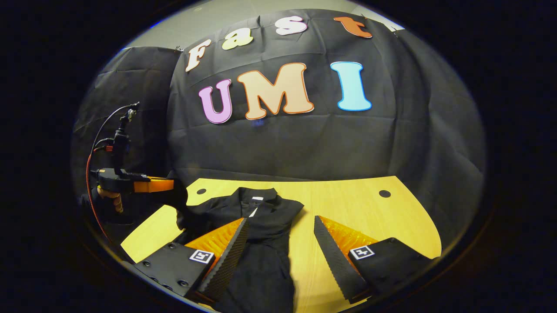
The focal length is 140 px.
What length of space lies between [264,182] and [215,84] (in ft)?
2.361

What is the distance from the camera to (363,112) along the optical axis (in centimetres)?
51.6

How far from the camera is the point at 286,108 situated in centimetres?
62.3

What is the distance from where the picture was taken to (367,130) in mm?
545

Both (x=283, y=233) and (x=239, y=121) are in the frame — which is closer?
(x=283, y=233)

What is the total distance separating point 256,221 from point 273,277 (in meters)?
0.212

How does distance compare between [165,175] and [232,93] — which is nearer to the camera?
[232,93]

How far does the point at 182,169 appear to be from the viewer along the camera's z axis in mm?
1064

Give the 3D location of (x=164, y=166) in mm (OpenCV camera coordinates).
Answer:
(-936, -37, 932)

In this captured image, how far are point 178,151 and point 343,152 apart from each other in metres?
1.187

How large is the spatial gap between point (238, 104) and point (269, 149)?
1.108 ft

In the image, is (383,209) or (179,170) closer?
(383,209)

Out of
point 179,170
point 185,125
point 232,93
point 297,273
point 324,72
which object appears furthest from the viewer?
point 179,170

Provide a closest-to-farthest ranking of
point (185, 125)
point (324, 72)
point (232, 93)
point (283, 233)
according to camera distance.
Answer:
point (283, 233) < point (324, 72) < point (232, 93) < point (185, 125)

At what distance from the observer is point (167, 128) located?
881mm

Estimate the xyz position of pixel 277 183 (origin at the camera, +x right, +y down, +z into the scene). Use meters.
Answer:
(0.009, 0.069, 0.677)

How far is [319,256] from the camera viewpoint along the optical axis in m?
0.283

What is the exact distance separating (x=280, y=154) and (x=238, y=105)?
0.386 meters

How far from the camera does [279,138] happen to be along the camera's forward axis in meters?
0.711

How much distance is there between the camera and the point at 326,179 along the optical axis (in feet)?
2.365

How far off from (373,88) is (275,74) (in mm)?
475

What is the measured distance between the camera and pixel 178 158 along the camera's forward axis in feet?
3.283

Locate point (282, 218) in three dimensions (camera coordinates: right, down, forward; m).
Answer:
(0.020, 0.164, 0.413)
